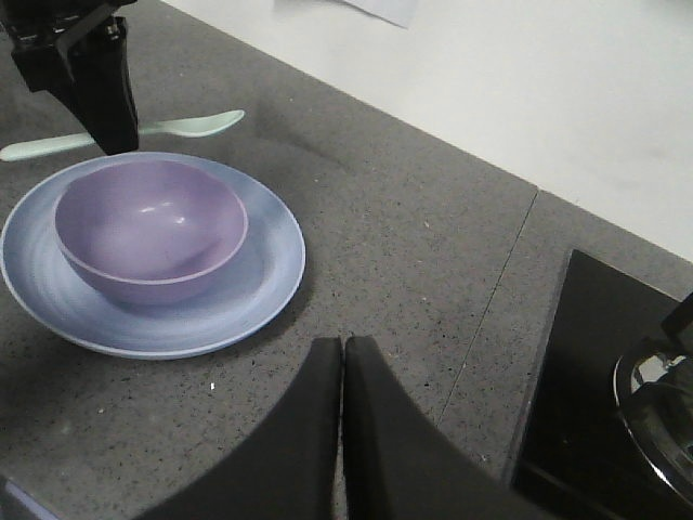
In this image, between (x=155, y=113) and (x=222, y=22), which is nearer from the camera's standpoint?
(x=155, y=113)

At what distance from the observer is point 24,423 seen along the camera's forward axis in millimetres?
319

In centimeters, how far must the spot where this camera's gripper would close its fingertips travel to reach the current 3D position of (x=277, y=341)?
29.1

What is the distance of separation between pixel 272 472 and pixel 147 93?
2.024 ft

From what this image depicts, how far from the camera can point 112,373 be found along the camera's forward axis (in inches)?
13.99

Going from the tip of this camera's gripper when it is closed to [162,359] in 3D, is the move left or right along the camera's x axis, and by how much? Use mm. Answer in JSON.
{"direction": "left", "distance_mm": 114}

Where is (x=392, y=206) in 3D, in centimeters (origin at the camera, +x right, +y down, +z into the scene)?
(5.3, -3.7, 57.4)

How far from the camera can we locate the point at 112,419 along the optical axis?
13.11 inches

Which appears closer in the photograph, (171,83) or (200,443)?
(200,443)

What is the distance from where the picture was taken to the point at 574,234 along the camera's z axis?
623mm

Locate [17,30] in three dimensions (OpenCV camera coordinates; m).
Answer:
(-0.156, -0.101, 0.261)

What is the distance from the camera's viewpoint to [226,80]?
68.2 cm

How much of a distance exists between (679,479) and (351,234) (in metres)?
0.324

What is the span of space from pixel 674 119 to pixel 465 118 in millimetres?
227

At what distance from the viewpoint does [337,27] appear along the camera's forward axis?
0.703 m

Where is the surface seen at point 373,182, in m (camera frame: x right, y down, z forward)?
(0.034, -0.065, 0.597)

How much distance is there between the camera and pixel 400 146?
2.202 feet

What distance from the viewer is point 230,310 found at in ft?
1.334

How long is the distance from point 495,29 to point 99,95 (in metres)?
0.464

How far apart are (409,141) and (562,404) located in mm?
379

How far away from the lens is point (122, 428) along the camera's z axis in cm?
33.1

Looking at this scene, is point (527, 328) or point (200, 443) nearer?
point (200, 443)

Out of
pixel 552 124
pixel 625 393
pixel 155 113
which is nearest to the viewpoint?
pixel 625 393

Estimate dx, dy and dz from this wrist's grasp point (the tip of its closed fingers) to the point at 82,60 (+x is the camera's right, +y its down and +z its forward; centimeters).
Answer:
(-14.2, -12.9, 17.7)

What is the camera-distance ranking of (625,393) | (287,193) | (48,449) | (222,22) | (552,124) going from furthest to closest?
(222,22) → (552,124) → (287,193) → (625,393) → (48,449)

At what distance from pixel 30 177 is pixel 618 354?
1.775 feet

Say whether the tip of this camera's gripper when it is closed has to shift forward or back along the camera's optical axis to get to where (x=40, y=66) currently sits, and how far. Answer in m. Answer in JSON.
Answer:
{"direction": "forward", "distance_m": 0.156}
